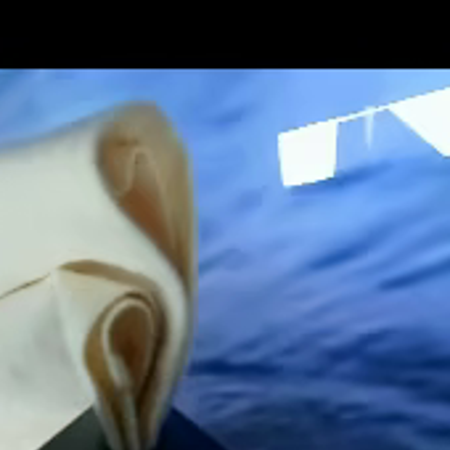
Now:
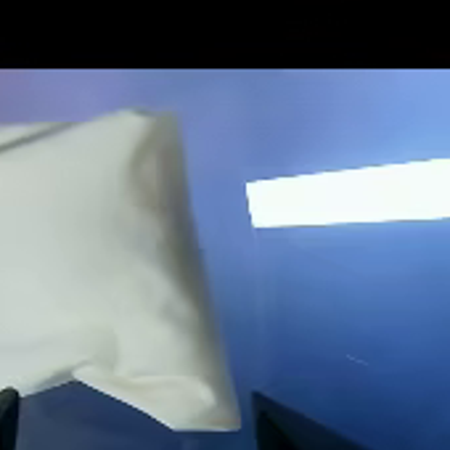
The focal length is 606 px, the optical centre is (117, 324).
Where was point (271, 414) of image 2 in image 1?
on the gripper
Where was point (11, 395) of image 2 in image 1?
on the gripper
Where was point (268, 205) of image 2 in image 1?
moved
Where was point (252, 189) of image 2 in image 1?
moved
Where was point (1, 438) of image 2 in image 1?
on the gripper
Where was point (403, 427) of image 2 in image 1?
out of view
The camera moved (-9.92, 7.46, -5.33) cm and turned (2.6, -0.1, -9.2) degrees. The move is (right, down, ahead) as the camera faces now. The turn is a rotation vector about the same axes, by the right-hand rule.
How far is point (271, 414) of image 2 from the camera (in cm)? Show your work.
Same point in image 1: it moves with the camera, so can't triangulate
Depth by eye ≈ 14.8 cm
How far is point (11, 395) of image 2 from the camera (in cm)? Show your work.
Same point in image 1: it moves with the camera, so can't triangulate
Depth by eye ≈ 16.2 cm
